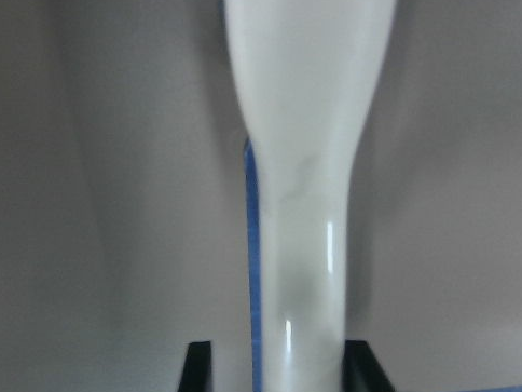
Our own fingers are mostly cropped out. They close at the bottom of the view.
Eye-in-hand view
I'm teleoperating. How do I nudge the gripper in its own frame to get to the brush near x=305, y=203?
0.010 m right, 0.053 m up, 0.014 m forward
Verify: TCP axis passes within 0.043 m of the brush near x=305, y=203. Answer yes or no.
no
